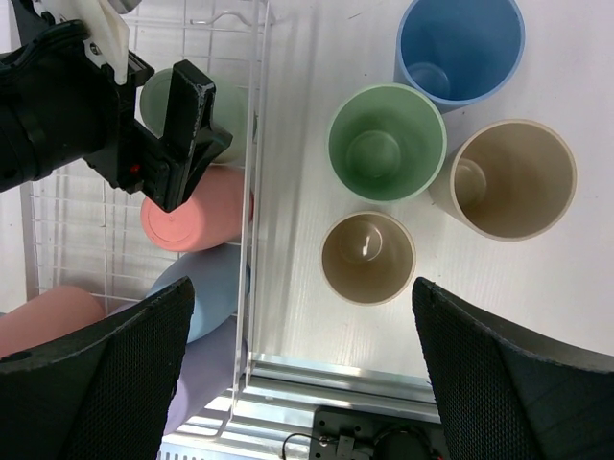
If I want to set a napkin beside the green cup at [387, 139] on the side away from the blue cup at [212, 268], which side of the green cup at [387, 139] is that in the image, left or right?
Right
If a visual-servo error is the blue cup at [212, 268]'s pixel position minus the green cup at [387, 139]'s, does the x part of that error point left or right?
Left
In a y-up frame laid over the photo, is the y component of the offset vector from the green cup at [387, 139] toward the blue cup at [212, 268] positive or negative?
Negative
